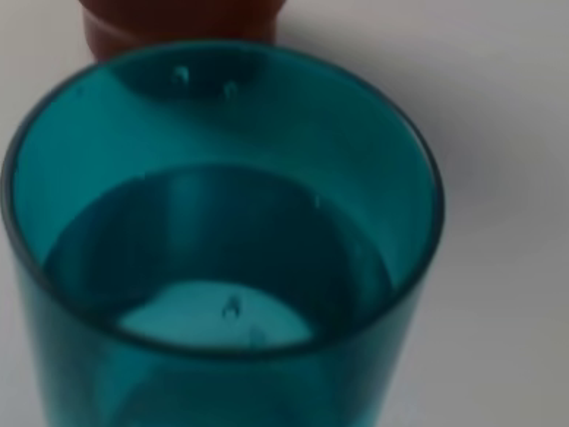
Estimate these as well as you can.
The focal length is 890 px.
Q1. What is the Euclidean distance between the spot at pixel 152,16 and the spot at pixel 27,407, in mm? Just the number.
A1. 124

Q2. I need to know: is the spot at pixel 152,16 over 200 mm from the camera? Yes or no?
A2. Yes.

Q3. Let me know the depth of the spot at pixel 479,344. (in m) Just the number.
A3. 0.238

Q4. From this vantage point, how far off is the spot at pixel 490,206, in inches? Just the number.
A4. 10.7

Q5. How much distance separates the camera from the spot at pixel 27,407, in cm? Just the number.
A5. 21.4

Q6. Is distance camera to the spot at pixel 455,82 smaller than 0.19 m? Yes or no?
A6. No.

